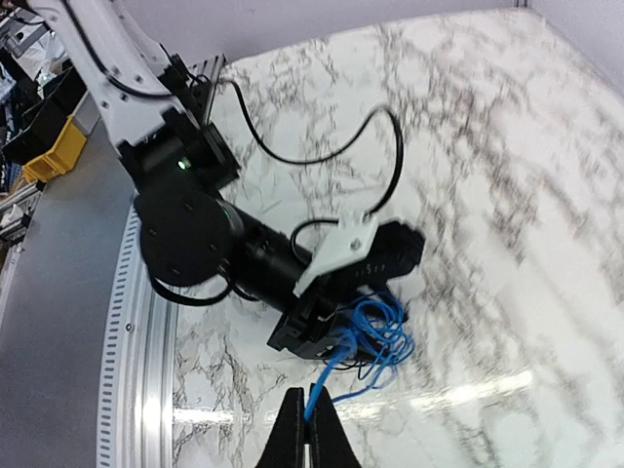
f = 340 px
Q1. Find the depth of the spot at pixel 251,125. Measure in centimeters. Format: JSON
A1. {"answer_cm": 51.1}

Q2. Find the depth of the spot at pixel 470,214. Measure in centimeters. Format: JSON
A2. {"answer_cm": 33.5}

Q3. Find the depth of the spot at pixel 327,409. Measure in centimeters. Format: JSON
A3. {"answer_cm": 7.7}

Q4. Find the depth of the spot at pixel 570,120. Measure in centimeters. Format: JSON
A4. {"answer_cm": 35.5}

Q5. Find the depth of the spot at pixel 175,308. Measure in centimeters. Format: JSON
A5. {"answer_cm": 38.0}

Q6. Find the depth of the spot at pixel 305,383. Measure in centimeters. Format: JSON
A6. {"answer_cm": 29.6}

